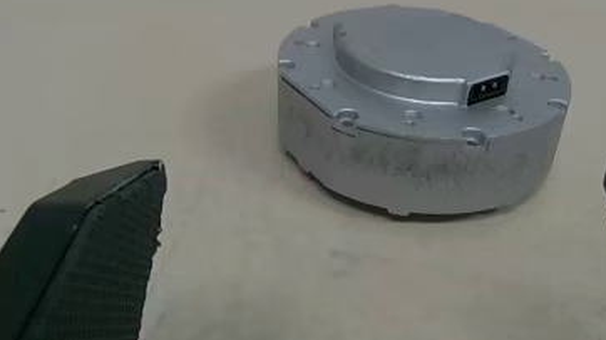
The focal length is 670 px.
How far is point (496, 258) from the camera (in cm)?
17.5
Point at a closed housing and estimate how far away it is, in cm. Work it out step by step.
Location: (421, 108)
Edges: (278, 111), (566, 111)
Size in the image = 566 - 278 = 288 px
Physical size ≈ 8.1 cm
Depth = focal length * physical size / size in the image = 670 * 8.1 / 288 = 18.8 cm
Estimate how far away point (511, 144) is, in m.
0.173
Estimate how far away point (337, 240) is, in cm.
17.7
